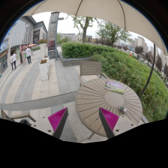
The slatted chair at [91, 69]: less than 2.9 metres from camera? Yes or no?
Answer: Yes
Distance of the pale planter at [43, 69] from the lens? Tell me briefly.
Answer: Approximately 1.99 metres.
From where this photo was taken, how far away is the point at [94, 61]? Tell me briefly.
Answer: Roughly 3.15 metres.
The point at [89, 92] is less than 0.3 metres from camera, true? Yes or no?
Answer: No
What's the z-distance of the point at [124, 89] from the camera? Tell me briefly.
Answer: The camera is 0.80 metres from the point at [124, 89].
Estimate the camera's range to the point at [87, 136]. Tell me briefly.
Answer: It's roughly 1.00 metres from the lens.
